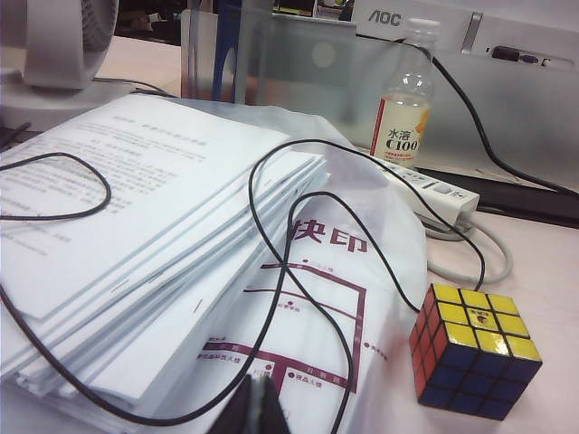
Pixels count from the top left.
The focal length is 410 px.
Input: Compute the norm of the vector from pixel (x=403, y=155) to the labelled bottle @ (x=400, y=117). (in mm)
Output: 52 mm
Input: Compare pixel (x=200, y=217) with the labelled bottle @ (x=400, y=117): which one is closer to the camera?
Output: pixel (x=200, y=217)
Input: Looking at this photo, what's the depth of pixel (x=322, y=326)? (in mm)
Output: 277 mm
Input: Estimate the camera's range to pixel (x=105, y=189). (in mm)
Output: 294 mm
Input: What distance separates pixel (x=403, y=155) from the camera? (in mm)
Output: 545 mm
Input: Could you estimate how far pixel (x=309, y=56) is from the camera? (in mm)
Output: 602 mm
